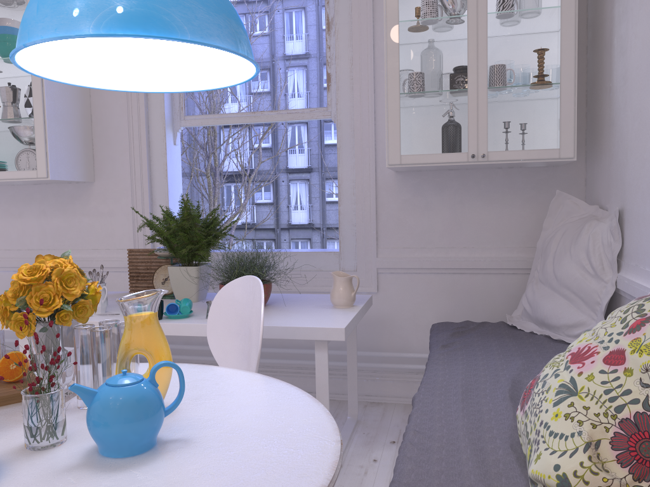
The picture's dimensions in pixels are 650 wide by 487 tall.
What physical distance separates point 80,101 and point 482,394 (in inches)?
109

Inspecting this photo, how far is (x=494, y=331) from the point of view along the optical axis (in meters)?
2.53

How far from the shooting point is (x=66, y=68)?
1.49 metres

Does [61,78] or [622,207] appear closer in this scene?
[61,78]

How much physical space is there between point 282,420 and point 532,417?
514 mm

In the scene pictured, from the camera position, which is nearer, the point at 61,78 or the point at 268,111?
the point at 61,78

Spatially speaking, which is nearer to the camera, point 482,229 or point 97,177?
point 482,229

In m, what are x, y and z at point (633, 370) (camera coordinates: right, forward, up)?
(0.54, 0.99, -0.22)

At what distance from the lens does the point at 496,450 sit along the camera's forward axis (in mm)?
1324

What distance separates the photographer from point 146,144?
3.29 meters

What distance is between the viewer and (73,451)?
1.04 meters

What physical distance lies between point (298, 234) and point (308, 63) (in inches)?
139

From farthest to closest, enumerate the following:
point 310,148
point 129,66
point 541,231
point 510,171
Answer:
1. point 310,148
2. point 510,171
3. point 541,231
4. point 129,66

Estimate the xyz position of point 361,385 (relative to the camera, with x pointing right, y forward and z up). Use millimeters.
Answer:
(201, 3101, -785)

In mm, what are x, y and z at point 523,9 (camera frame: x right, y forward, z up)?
(854, 2424, 1007)

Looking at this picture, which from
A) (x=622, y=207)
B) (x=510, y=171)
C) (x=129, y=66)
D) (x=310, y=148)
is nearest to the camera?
(x=129, y=66)

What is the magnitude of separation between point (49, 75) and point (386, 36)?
1.57m

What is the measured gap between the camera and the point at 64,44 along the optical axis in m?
1.46

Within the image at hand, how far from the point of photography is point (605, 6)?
241 centimetres

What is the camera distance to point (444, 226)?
9.69ft

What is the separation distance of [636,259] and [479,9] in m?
1.25

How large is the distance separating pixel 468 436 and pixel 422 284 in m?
1.62

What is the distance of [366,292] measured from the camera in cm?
305
